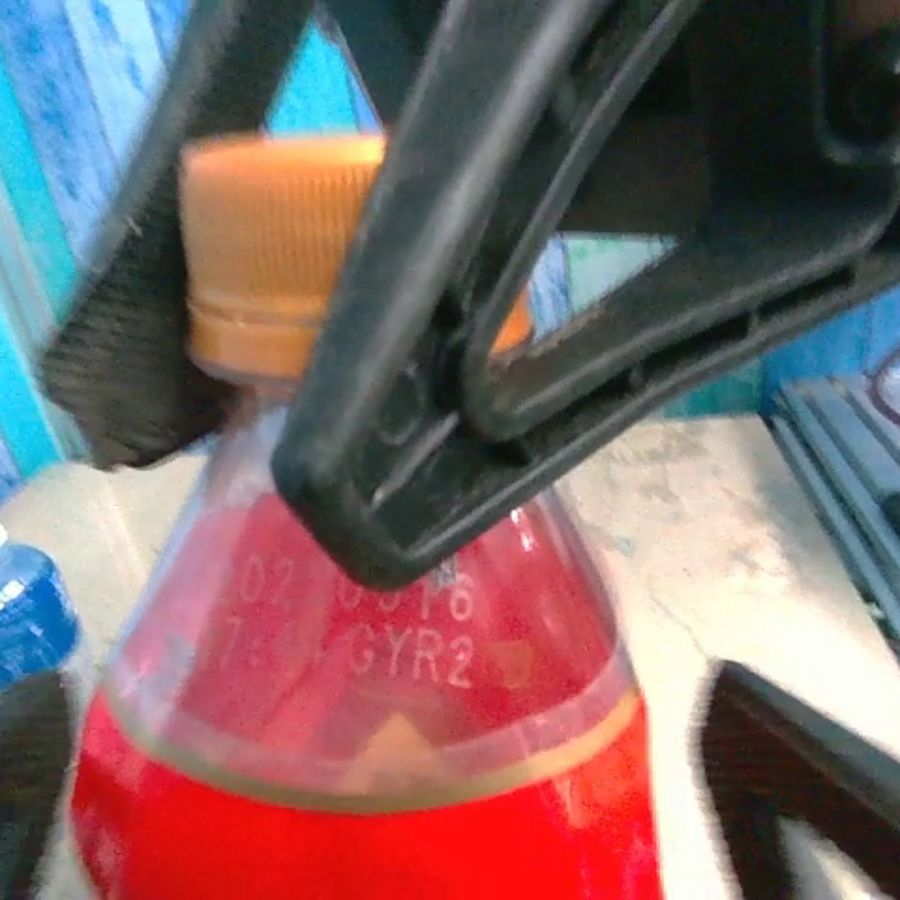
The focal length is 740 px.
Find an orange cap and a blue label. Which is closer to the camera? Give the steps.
Orange cap: pixel (255, 201), depth ≈ 6.0 cm
Blue label: pixel (27, 636), depth ≈ 34.8 cm
Comparison: 6.0 < 34.8
Answer: orange cap
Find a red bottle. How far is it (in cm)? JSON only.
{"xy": [302, 732], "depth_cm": 6.5}
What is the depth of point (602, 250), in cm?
63.0
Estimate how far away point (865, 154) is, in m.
0.071
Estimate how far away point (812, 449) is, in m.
0.573
